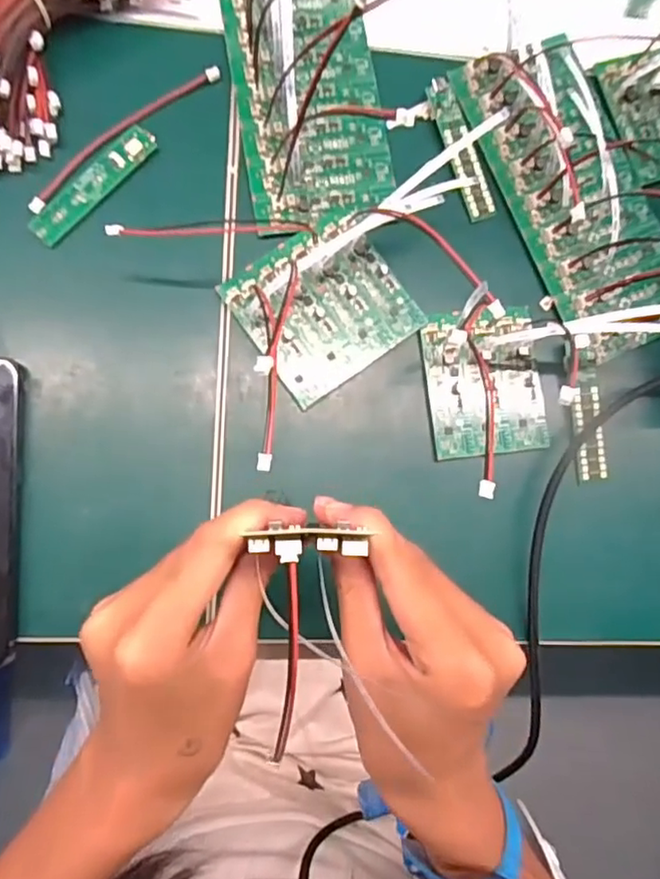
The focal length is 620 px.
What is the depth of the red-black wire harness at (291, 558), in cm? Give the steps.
Endpoints: (282, 539), (279, 763)
Real size ≈ 7.4 cm
Size in the image = √((282 - 279)² + (763 - 539)²) = 224 px
Distance from the camera = focal length · real size / size in the image = 620 · 7.4 / 224 = 20.5 cm
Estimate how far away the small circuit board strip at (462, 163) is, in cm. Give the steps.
Endpoints: (434, 79), (485, 219)
Real size ≈ 8.9 cm
Size in the image = √((485 - 434)² + (219 - 79)²) = 149 px
Distance from the camera = focal length · real size / size in the image = 620 · 8.9 / 149 = 37.0 cm
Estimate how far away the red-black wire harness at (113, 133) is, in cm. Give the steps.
Endpoints: (28, 204), (217, 65)
Real size ≈ 13.3 cm
Size in the image = √((217 - 28)² + (204 - 65)²) = 235 px
Distance from the camera = focal length · real size / size in the image = 620 · 13.3 / 235 = 35.1 cm
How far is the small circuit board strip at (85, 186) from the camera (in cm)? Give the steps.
Endpoints: (36, 237), (148, 130)
Real size ≈ 8.5 cm
Size in the image = √((148 - 36)² + (237 - 130)²) = 155 px
Distance from the camera = focal length · real size / size in the image = 620 · 8.5 / 155 = 34.0 cm
